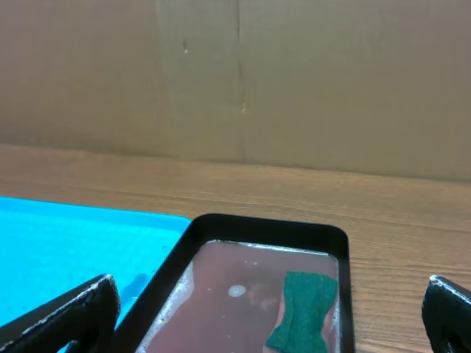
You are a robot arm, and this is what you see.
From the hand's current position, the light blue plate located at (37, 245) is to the left.
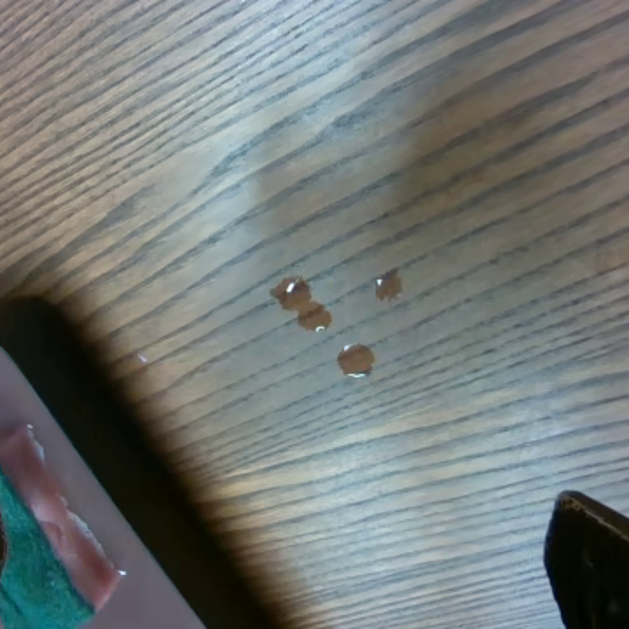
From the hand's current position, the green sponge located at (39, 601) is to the left.
